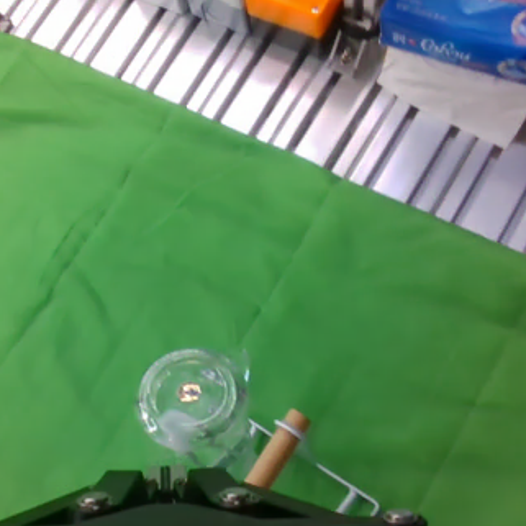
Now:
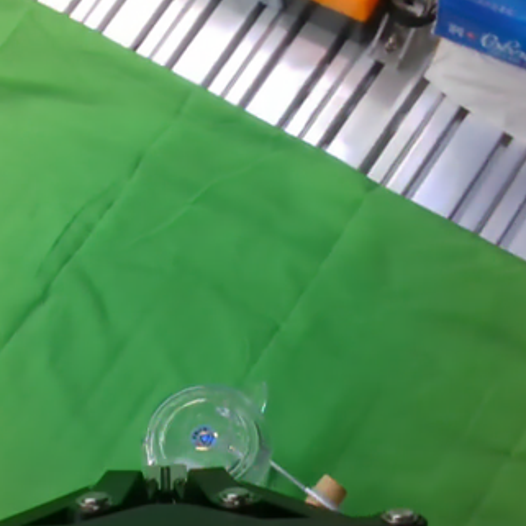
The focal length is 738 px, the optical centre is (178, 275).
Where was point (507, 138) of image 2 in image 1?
[454, 130]
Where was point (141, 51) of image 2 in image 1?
[125, 78]
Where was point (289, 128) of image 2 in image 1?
[260, 135]
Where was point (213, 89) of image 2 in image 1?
[191, 106]
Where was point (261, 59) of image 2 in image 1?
[232, 78]
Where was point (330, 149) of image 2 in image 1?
[297, 151]
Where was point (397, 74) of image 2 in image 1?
[353, 82]
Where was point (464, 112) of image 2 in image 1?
[414, 110]
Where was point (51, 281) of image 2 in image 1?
[54, 285]
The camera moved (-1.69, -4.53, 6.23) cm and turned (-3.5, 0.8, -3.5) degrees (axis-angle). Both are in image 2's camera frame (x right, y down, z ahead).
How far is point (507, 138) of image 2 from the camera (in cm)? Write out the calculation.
In image 1: (454, 130)
Lens distortion: small
Corrected for the turn = (454, 130) rotated by (3.5, -0.8, 3.5) degrees = (456, 101)
Parallax in x = 456 − 507 = -51 px
Pixels from centre = 456 − 178 = 278 px
Depth = (focal length × move right − pixels from centre × move ahead) ÷ parallax = (738 × (-1.69) − 278 × 6.23) ÷ (-51) = (-1247.22 − 1731.94) ÷ (-51) = -2979.16 ÷ (-51) = 58.4 cm
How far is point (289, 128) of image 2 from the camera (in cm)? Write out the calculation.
In image 1: (260, 135)
Lens distortion: small
Corrected for the turn = (260, 135) rotated by (3.5, -0.8, 3.5) degrees = (260, 93)
Parallax in y = 93 − 128 = -35 px
Pixels from centre = 93 − 275 = -182 px
Depth = (focal length × move down − pixels from centre × move ahead) ÷ parallax = (738 × (-4.53) − (-182) × 6.23) ÷ (-35) = (-3343.14 − (-1133.86)) ÷ (-35) = -2209.28 ÷ (-35) = 63.1 cm
